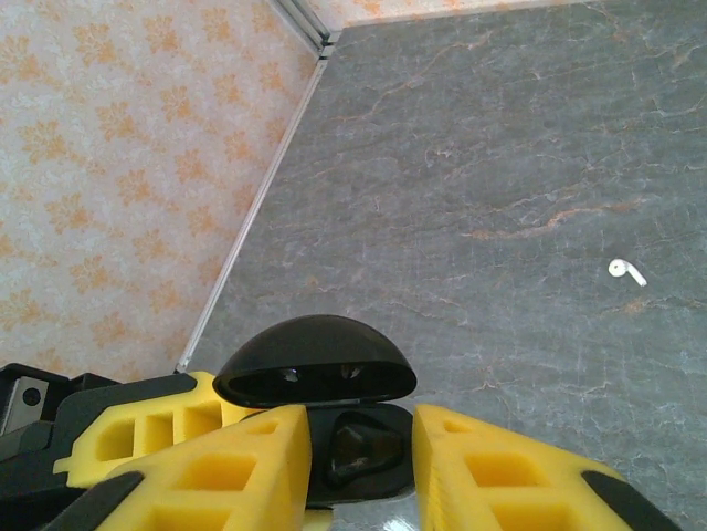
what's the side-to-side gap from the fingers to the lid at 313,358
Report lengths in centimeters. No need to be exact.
1 cm to the left
